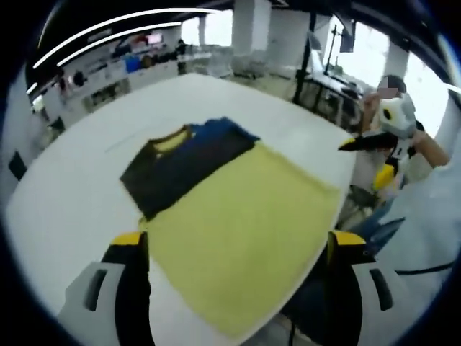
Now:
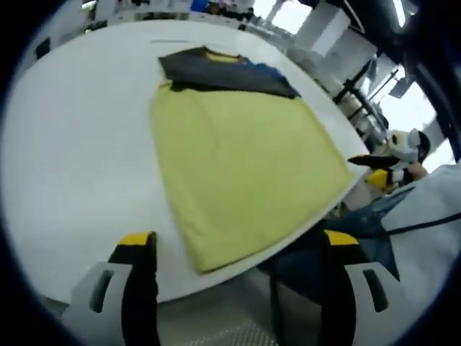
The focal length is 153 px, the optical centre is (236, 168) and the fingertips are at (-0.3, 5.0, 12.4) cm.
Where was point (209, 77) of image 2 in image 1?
[169, 184]
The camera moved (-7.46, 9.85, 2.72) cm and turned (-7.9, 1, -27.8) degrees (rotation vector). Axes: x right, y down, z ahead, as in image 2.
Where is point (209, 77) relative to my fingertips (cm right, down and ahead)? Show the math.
Same point in image 1: (169, 184)
Lens distortion: too large to triangulate
Estimated depth ≈ 24.9 cm
Right of the camera ≈ -5.0 cm
Down from the camera ≈ -17.2 cm
Offset = (right, down, depth) - fingertips = (-5.0, -17.2, 24.9) - (-0.3, 5.0, 12.4) = (-4.7, -22.2, 12.5) cm
Between the fingers? no
